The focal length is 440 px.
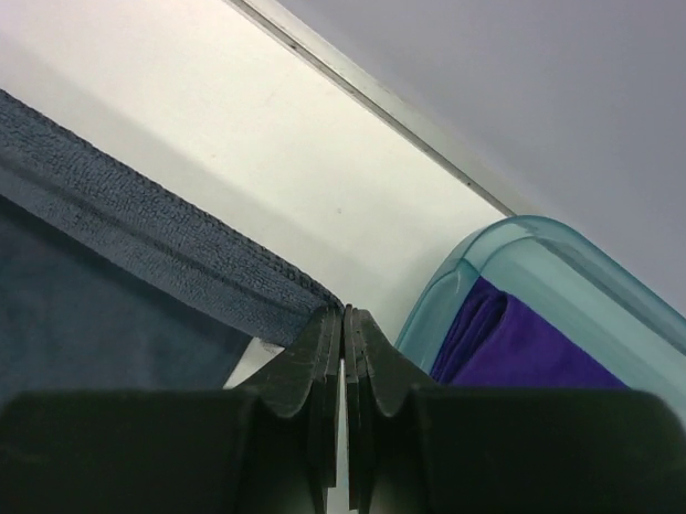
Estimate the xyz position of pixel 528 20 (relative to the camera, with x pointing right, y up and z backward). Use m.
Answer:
(0.121, 0.154, -0.279)

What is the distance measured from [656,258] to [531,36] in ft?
0.825

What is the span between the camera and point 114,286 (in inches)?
10.37

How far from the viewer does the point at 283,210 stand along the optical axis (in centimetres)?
32.0

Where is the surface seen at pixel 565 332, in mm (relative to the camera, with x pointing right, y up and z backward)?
(178, -61, -346)

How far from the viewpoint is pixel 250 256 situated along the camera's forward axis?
0.165 metres

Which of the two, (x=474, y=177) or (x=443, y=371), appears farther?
(x=474, y=177)

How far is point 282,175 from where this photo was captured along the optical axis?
32.5 cm

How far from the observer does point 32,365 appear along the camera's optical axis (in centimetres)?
24.3

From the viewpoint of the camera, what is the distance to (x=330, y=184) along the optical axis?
0.338 m

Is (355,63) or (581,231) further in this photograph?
(581,231)

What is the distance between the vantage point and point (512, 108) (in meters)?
0.344

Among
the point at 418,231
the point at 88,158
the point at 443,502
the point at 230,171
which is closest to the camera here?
the point at 443,502

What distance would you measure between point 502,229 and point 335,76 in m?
0.191

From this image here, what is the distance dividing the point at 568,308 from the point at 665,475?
1.212 feet

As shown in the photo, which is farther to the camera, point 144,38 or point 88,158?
point 144,38

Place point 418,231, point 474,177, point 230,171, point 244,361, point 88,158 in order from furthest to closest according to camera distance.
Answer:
point 474,177
point 418,231
point 230,171
point 244,361
point 88,158

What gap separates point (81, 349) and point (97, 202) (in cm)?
11.4

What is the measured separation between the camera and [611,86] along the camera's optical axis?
0.944 feet

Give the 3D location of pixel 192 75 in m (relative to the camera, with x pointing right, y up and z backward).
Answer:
(-0.110, 0.133, -0.315)

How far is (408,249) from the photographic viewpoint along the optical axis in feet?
1.155

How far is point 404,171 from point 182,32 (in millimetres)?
201
